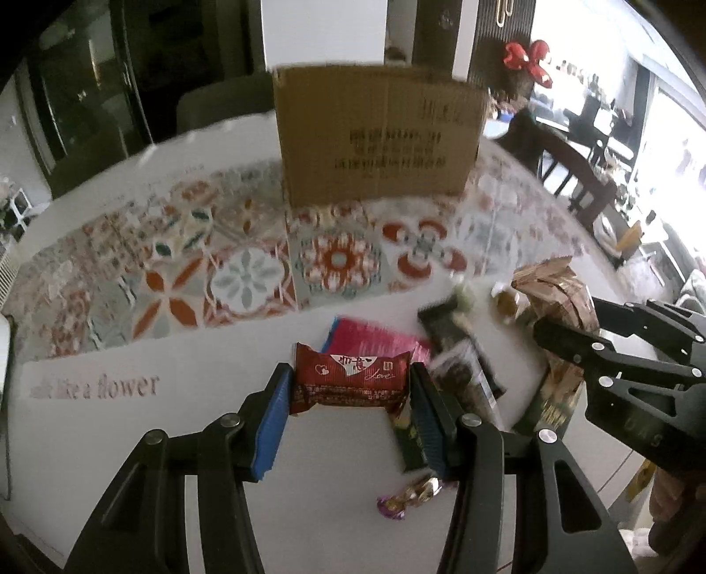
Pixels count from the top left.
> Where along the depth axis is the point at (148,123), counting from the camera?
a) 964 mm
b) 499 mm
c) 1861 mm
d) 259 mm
a
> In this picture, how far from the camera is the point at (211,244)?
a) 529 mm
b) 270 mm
b
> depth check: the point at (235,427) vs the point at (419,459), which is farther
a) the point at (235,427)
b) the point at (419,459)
b
